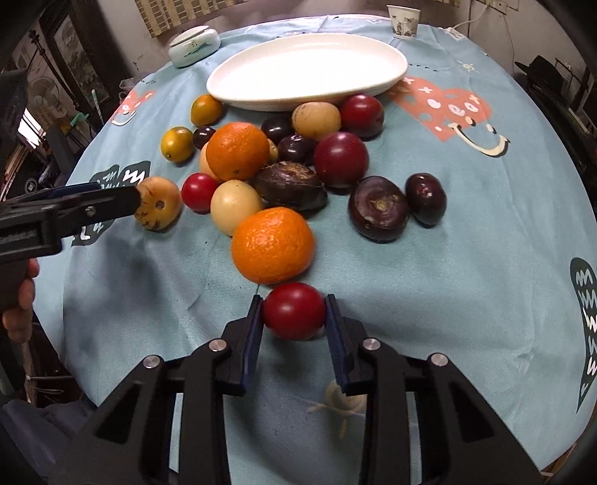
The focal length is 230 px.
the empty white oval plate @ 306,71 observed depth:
24.4 centimeters.
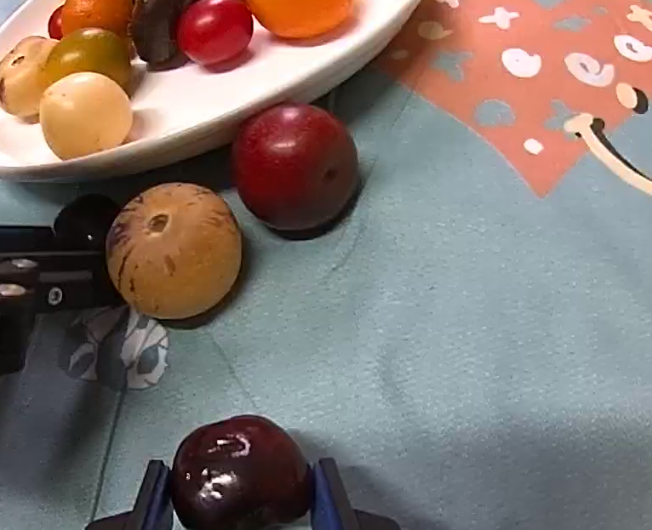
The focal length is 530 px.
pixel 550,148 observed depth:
17.1 centimeters.
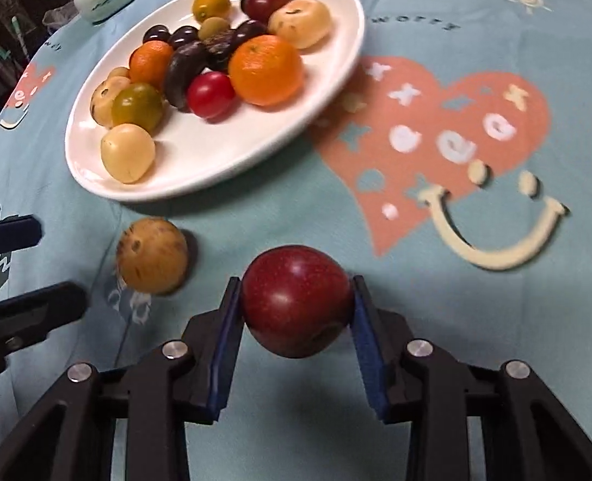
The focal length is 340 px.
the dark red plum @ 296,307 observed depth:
10.0 centimeters.
